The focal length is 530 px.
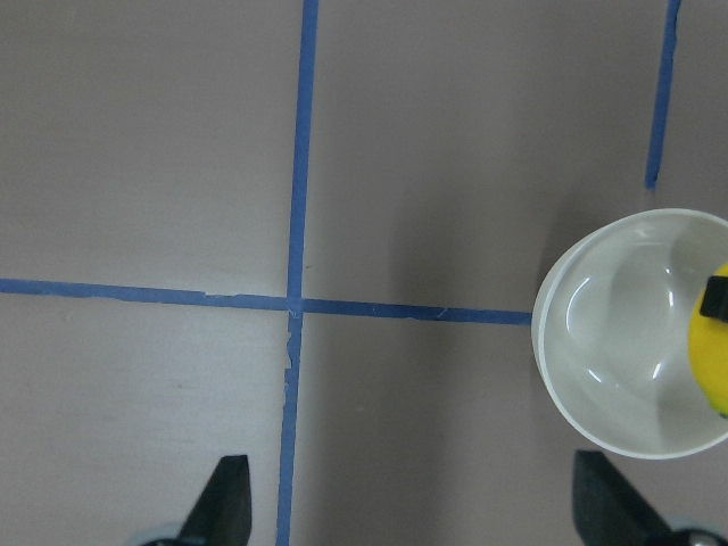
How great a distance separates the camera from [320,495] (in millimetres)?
388

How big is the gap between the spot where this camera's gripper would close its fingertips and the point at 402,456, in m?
0.239

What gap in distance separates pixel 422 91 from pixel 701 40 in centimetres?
19.5

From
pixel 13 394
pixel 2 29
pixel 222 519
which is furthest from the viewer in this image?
pixel 13 394

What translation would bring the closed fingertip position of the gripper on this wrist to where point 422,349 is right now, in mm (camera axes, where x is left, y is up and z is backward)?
(-27, 4, -218)

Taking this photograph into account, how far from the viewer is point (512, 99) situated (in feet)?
1.186

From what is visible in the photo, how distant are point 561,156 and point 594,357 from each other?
14.6 centimetres

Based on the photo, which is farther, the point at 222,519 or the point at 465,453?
the point at 465,453

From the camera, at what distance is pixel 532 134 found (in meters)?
0.365

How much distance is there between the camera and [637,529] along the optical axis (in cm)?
11.0

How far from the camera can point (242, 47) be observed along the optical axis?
0.353 meters

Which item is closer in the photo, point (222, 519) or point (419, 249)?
point (222, 519)

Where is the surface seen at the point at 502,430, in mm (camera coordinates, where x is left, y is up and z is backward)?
(-99, -114, -386)

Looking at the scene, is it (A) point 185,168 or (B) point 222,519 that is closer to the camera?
(B) point 222,519

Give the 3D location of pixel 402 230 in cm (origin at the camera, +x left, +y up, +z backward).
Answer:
(-2.5, 3.1, -36.9)

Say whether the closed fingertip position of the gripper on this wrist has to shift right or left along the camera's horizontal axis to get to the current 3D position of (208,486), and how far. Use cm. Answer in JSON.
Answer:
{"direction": "left", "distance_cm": 5.1}

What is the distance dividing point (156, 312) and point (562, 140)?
12.11 inches

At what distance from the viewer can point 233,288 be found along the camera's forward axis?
370 millimetres

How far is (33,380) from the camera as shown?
1.226 ft

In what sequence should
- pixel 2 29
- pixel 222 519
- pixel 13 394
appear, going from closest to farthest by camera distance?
1. pixel 222 519
2. pixel 2 29
3. pixel 13 394

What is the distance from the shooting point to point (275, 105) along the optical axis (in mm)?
358

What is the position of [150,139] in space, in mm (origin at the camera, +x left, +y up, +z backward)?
(147, 92, -358)

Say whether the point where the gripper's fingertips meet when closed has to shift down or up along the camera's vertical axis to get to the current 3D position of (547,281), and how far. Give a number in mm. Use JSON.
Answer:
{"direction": "up", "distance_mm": 54}

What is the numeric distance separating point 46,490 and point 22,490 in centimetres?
1.7

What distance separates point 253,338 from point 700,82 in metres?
0.359

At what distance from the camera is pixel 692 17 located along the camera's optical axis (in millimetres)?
359

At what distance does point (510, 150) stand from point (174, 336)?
268mm
